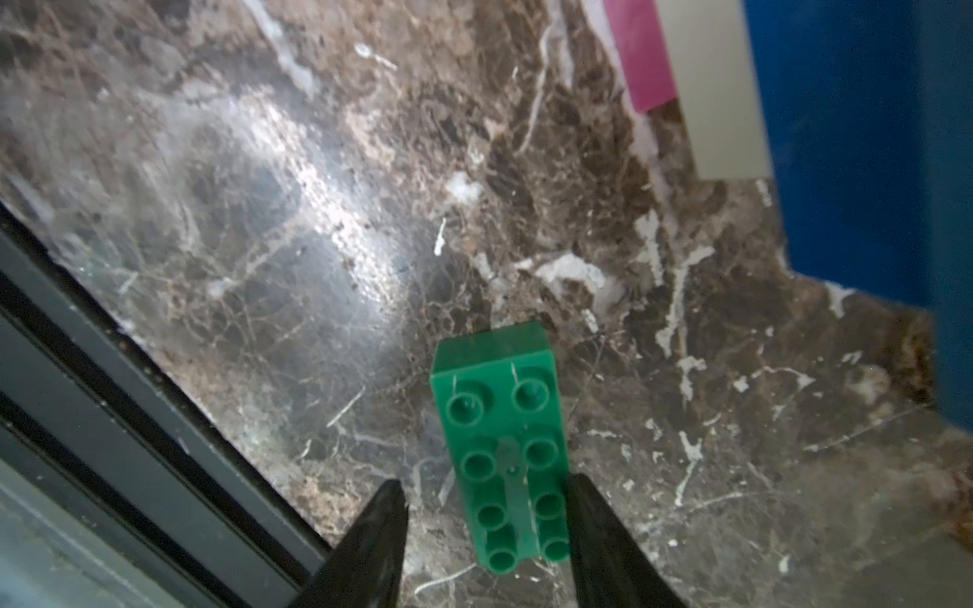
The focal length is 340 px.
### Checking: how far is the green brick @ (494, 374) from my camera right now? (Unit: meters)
0.084 m

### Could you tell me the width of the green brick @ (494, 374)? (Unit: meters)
0.030 m

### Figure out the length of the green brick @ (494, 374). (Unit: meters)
0.063 m

